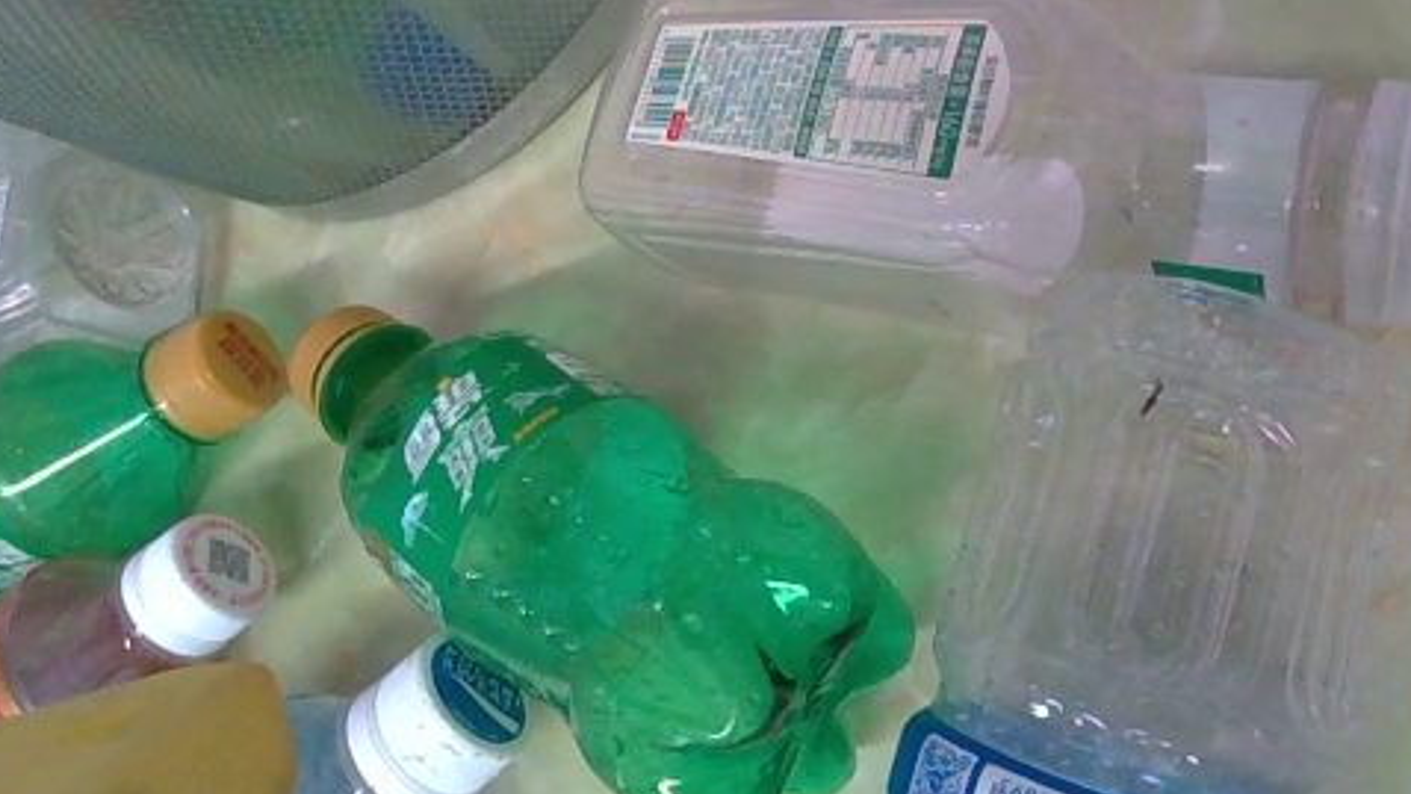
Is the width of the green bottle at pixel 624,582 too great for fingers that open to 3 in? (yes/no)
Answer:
no
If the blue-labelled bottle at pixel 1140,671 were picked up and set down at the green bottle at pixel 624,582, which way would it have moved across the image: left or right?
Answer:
left
